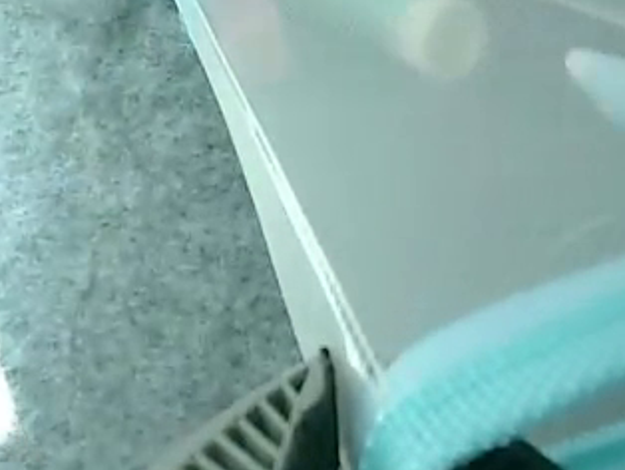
Query: The pale cylinder at column 420, row 22 — depth in millimeters? No need to be exact. Reply in plain English.
Result: The pale cylinder at column 420, row 22 lies at roughly 215 millimeters from the camera.
Query: How far into the scene is the surface at column 30, row 327, counting from the camera in millimeters? No need to be exact. Reply in plain English.
Result: The scene depth at the surface at column 30, row 327 is 226 millimeters.
Query: is the surface at column 422, row 126 further away than 79 millimeters from cam
Result: Yep.
Query: Is the surface at column 14, row 269 out past 300 millimeters from the camera?
Result: Nope.
